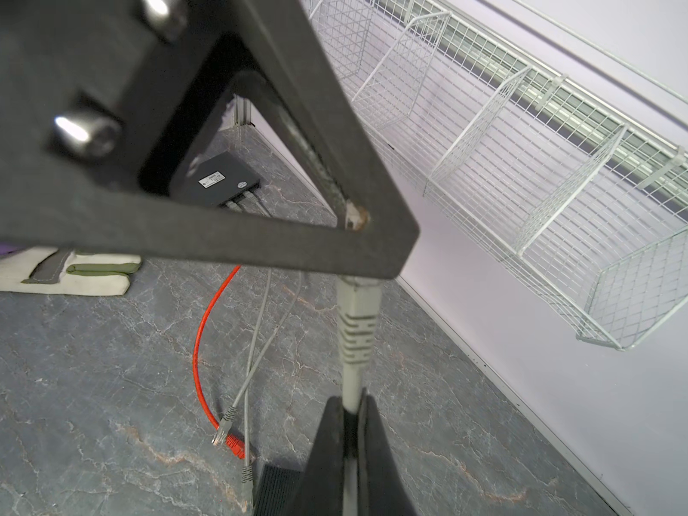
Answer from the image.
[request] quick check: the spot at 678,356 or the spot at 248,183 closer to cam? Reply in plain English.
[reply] Comparing the spot at 678,356 with the spot at 248,183, the nearer to the camera is the spot at 678,356.
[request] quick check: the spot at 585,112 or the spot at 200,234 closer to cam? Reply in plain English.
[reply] Comparing the spot at 585,112 with the spot at 200,234, the nearer to the camera is the spot at 200,234.
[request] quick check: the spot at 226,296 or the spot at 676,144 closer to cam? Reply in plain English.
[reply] Comparing the spot at 226,296 with the spot at 676,144, the nearer to the camera is the spot at 676,144.
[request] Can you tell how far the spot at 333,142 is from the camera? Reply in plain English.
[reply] The range from the camera to the spot at 333,142 is 0.057 meters.
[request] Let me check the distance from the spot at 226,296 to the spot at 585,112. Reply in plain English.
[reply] The real-world distance between the spot at 226,296 and the spot at 585,112 is approximately 0.526 meters.
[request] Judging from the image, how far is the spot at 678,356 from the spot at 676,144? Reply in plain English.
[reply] The direct distance between the spot at 678,356 and the spot at 676,144 works out to 0.260 meters.
